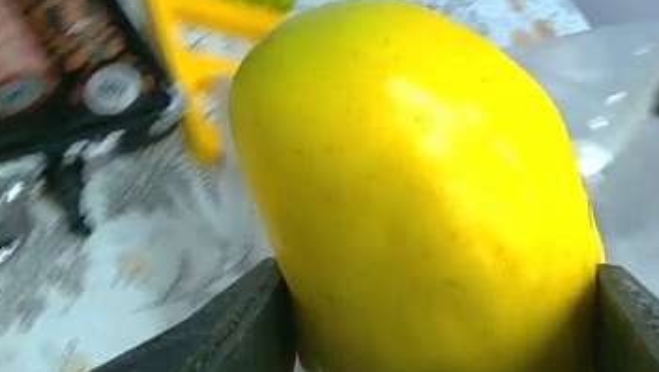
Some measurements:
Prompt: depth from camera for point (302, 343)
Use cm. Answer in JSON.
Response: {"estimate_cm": 13.6}

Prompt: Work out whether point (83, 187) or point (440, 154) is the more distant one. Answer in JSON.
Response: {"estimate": "point (83, 187)"}

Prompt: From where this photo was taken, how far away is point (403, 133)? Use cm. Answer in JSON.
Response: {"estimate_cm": 11.2}

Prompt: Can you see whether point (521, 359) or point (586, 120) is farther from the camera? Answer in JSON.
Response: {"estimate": "point (586, 120)"}

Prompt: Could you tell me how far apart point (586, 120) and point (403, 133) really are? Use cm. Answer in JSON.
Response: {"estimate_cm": 17.1}

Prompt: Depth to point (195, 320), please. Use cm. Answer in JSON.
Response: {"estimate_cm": 11.5}

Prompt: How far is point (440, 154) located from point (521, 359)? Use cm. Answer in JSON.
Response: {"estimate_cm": 3.6}

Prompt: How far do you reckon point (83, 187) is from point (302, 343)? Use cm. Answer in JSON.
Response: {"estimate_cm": 33.0}

